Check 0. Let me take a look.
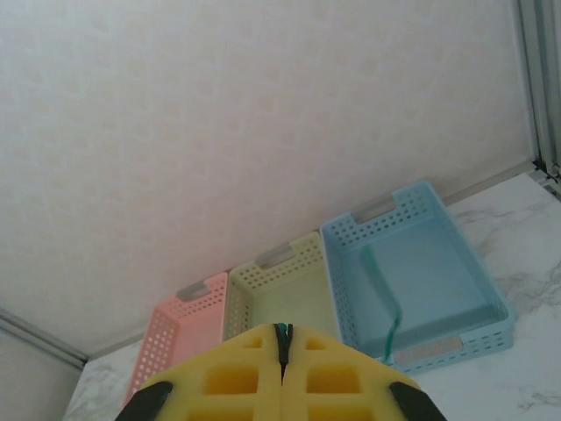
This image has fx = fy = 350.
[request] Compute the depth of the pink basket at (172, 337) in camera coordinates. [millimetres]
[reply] 768
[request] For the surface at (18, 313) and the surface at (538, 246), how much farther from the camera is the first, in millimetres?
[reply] 332
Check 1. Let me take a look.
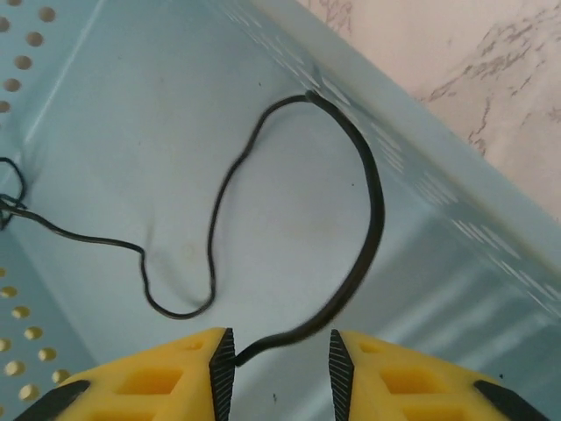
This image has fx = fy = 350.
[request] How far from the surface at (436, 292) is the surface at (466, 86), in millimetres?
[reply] 77
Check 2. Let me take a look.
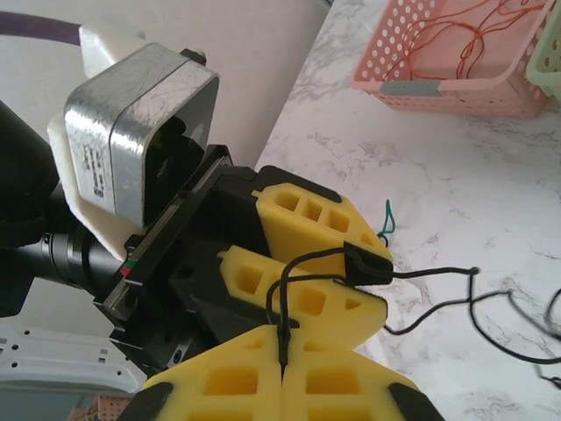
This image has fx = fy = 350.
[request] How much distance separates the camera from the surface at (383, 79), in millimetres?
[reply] 468
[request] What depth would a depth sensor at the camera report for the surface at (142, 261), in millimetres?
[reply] 131
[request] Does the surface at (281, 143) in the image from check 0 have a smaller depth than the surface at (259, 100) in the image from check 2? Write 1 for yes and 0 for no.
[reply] 1
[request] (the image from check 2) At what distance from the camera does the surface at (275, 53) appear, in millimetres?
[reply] 783
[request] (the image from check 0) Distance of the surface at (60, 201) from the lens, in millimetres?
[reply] 626
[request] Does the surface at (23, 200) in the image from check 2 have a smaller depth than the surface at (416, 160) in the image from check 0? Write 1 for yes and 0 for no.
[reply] 1
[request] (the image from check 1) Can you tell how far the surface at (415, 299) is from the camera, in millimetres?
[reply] 134
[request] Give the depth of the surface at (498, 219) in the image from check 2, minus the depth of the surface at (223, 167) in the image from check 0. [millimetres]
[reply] -273
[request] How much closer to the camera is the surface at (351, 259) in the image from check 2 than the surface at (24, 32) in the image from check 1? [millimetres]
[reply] 31
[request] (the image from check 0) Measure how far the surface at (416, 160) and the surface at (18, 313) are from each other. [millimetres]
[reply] 971
